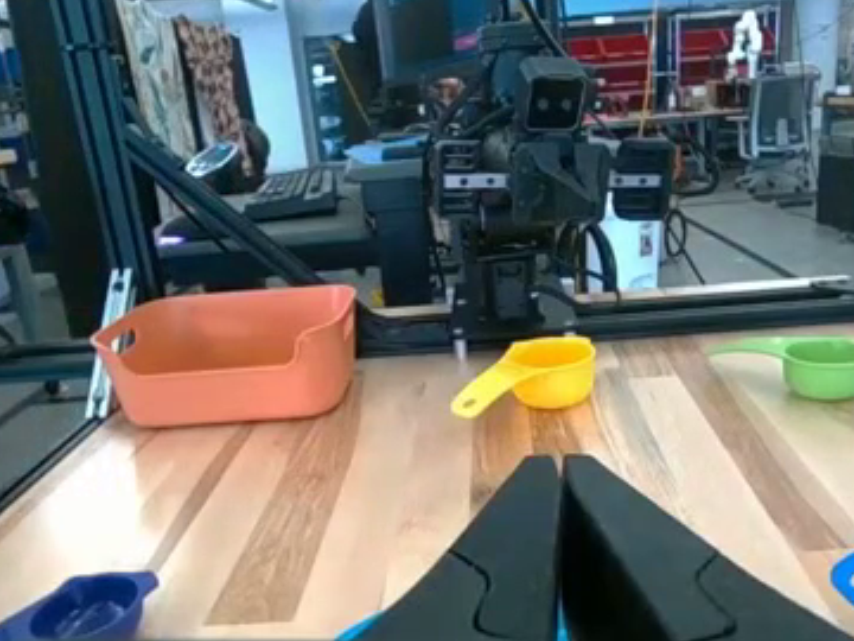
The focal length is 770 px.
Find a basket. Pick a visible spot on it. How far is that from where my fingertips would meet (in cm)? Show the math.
Where the fingertips would meet: at (561, 492), depth ≈ 10.9 cm
Basket: at (205, 333), depth ≈ 72.4 cm
Ahead = object depth − fingertip depth = 72.4 − 10.9 = 61.5 cm
Right of the fingertips ≈ -27.6 cm
Down from the fingertips ≈ -4.5 cm
Distance = √(ahead² + right² + down²) = √(61.5² + (-27.6)² + (-4.5)²) = 67.6 cm
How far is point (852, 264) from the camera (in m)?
4.426
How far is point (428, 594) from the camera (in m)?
0.067
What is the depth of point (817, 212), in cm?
536.2
